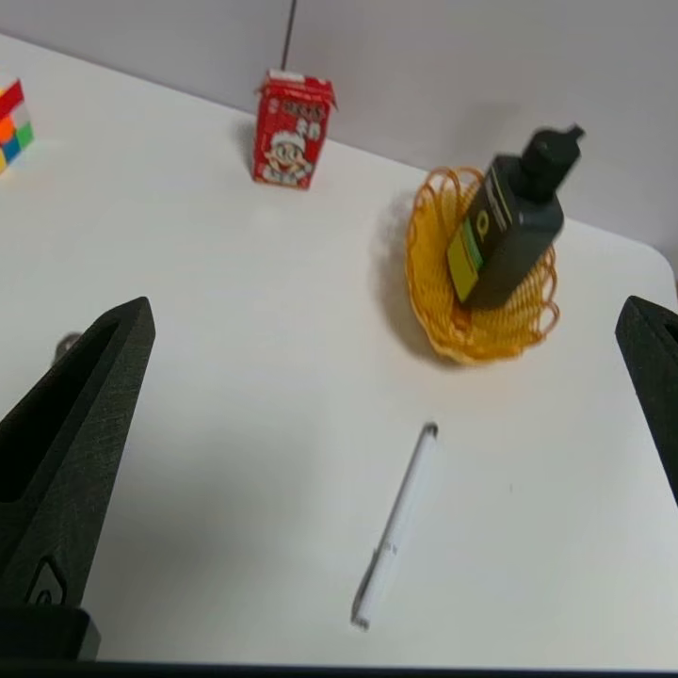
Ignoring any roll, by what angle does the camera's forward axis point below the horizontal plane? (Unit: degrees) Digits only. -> 53
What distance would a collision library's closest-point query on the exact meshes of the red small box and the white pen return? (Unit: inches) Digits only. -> 8.9
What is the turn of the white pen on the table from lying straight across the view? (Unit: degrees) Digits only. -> 67
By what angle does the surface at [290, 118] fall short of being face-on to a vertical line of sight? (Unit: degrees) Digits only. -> 89
